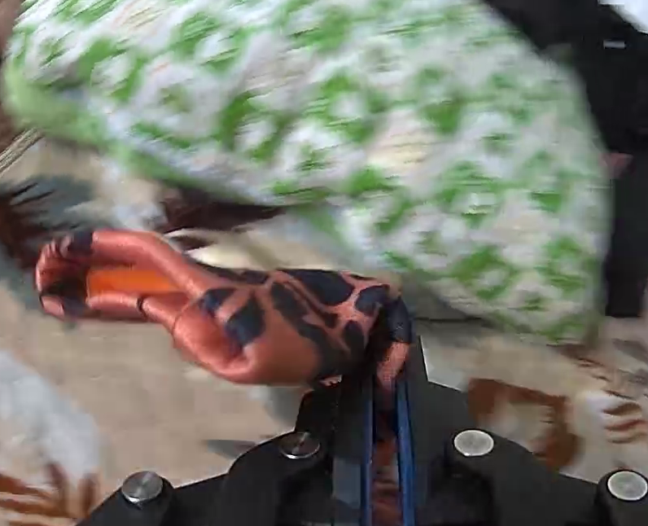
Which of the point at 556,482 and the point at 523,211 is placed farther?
the point at 523,211

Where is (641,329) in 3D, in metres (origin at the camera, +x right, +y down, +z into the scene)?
(0.331, 0.077, 0.448)

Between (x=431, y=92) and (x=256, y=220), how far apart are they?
0.15 metres

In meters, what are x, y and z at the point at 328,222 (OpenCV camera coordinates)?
(0.003, -0.029, 0.356)

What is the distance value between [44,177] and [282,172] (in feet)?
0.57

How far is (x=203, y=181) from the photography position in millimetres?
311

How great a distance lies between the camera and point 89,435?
230 millimetres

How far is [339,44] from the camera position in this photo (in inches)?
10.96

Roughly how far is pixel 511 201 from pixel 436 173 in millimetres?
55

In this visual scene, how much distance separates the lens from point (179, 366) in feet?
0.91

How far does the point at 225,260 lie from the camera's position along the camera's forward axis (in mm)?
325

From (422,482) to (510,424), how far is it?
29.5 cm

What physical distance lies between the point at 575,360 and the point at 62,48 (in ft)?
1.60

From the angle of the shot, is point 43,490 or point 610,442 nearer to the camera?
point 43,490

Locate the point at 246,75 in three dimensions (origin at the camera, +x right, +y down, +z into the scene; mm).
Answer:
(-47, -108, 275)

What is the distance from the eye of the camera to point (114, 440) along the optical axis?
234 millimetres

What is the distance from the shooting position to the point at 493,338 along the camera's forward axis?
401mm

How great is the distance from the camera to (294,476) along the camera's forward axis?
7.8 cm

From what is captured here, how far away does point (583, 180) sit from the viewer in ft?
1.05

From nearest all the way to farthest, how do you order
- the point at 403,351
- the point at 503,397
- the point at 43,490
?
1. the point at 403,351
2. the point at 43,490
3. the point at 503,397

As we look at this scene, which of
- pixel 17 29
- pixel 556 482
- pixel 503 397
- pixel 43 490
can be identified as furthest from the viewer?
pixel 503 397

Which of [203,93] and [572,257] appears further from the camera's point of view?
[572,257]
